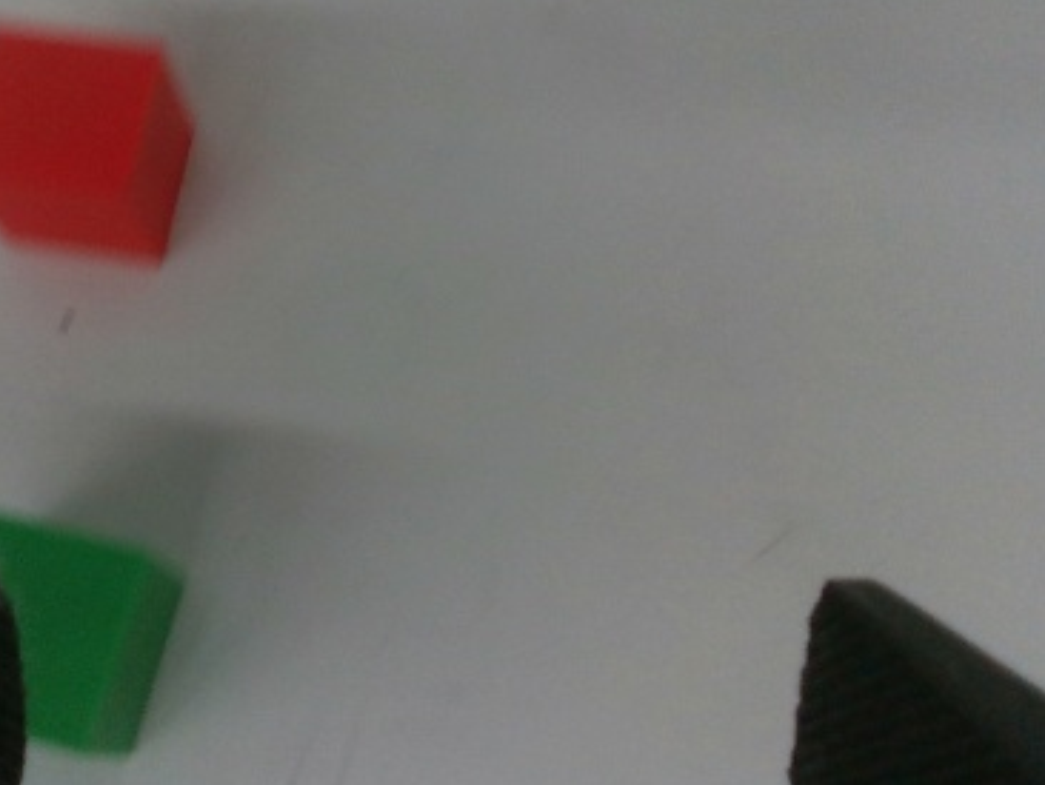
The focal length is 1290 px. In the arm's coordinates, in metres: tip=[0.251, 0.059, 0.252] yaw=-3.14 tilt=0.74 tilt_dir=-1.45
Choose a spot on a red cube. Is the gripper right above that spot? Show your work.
Red cube: pixel (72, 141)
Where the gripper would land: (465, 775)
Error right in the picture ≈ -0.095 m
Error up in the picture ≈ 0.150 m
Picture right, in the arm's axes = (cos(yaw), sin(yaw)) = (cos(-3.14), sin(-3.14)) = (-1.000, -0.002)
Picture up, in the arm's axes = (-sin(yaw), cos(yaw)) = (0.002, -1.000)
Move = error right · picture right + error up · picture up = -0.095 · (-1.000, -0.002) + 0.150 · (0.002, -1.000) = (0.095, -0.150) m
Goal = tip + move = (0.251, 0.059) + (0.095, -0.150) = (0.346, -0.091) m
Distance to move = √(0.095² + (-0.150)²) = 0.178 m
Lined up (within 0.02 m)? 0.178 ≥ 0.02, so no
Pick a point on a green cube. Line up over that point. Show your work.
Green cube: pixel (64, 632)
Where the gripper would land: (465, 775)
Error right in the picture ≈ -0.090 m
Error up in the picture ≈ 0.028 m
Picture right, in the arm's axes = (cos(yaw), sin(yaw)) = (cos(-3.14), sin(-3.14)) = (-1.000, -0.002)
Picture up, in the arm's axes = (-sin(yaw), cos(yaw)) = (0.002, -1.000)
Move = error right · picture right + error up · picture up = -0.090 · (-1.000, -0.002) + 0.028 · (0.002, -1.000) = (0.090, -0.028) m
Goal = tip + move = (0.251, 0.059) + (0.090, -0.028) = (0.341, 0.031) m
Distance to move = √(0.090² + (-0.028)²) = 0.094 m
Lined up already (within 0.02 m)? 0.094 ≥ 0.02, so no
